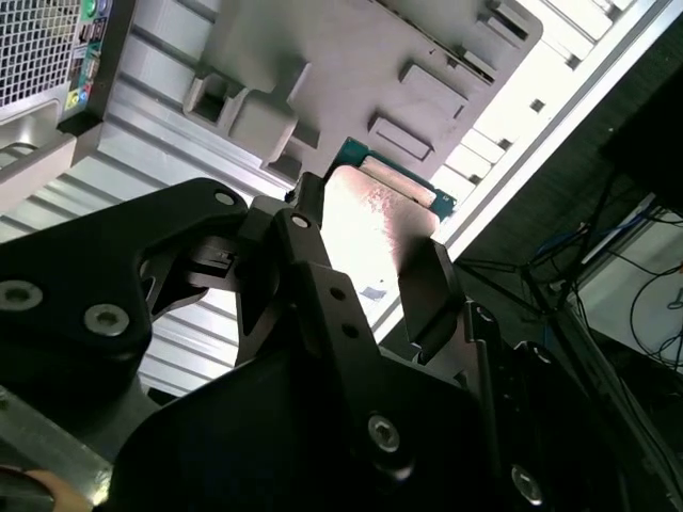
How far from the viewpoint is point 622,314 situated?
139.2cm

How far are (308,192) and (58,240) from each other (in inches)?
2.98

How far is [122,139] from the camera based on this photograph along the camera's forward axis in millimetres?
375

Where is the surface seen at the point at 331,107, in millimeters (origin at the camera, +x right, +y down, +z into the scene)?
(-7, -121, 350)

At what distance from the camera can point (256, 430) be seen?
0.211 feet

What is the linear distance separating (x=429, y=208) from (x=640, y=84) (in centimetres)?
130.3

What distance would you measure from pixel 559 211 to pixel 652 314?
1.587 feet

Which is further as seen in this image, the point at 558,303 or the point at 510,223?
the point at 510,223

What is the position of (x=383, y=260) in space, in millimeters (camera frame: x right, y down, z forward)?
(16, 3, 159)

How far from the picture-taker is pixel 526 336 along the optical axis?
1.63m

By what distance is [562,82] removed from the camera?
1.120 ft

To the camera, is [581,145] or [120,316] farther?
[581,145]

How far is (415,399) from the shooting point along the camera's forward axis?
3.20 inches

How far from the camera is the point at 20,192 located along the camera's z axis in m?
0.28

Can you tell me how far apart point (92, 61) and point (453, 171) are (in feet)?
1.00

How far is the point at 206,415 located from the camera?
0.06 metres

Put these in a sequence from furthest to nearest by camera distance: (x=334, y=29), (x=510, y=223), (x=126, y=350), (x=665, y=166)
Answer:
(x=510, y=223)
(x=665, y=166)
(x=334, y=29)
(x=126, y=350)

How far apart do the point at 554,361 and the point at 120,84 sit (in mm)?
378

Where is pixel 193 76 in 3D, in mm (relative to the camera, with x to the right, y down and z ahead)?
(-120, -145, 345)

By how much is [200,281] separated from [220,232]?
14 mm

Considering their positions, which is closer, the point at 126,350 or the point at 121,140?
the point at 126,350

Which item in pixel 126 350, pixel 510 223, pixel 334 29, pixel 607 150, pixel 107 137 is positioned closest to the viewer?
pixel 126 350

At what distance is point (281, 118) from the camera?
0.22m
